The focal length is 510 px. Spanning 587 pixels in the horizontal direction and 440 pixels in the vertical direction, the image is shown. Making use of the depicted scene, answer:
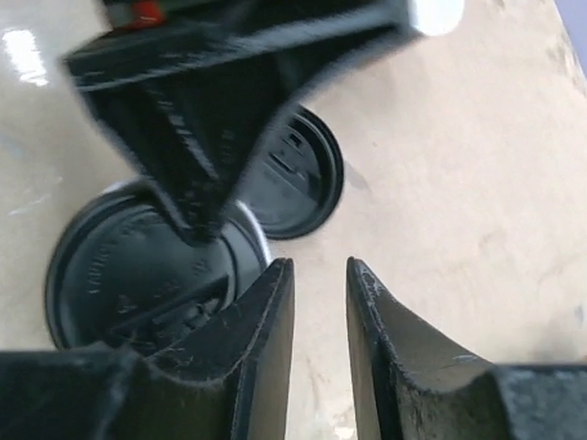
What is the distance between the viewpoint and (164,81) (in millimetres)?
153

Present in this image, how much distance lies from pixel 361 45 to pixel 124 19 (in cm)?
7.7

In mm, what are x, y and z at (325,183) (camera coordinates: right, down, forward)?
(22, -26, 354)

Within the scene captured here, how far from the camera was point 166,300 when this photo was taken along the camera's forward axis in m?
0.203

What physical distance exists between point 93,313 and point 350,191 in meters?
0.225

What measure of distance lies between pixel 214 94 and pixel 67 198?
167 mm

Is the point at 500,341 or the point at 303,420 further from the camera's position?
the point at 500,341

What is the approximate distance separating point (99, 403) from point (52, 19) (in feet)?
1.057

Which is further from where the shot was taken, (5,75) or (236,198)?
(5,75)

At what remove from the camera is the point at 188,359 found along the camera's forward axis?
0.078m

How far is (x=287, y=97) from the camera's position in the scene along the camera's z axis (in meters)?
0.147

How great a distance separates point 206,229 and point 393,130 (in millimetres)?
253

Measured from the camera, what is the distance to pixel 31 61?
0.292m

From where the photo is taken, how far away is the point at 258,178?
0.335 metres

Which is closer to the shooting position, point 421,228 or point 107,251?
point 107,251

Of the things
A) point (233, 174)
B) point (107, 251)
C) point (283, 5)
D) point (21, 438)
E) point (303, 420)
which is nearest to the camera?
point (21, 438)

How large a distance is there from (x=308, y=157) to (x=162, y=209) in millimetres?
171

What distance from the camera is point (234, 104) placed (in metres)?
0.158

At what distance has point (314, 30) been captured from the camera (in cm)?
12.7

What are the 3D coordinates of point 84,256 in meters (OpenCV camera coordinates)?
(-0.078, 0.014, 0.194)

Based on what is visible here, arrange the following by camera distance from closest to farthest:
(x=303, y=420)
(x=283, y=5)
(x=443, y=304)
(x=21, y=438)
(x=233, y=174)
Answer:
(x=21, y=438)
(x=283, y=5)
(x=233, y=174)
(x=303, y=420)
(x=443, y=304)

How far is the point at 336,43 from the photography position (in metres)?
0.133

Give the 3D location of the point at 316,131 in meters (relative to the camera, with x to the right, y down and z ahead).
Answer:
(0.016, -0.060, 0.345)
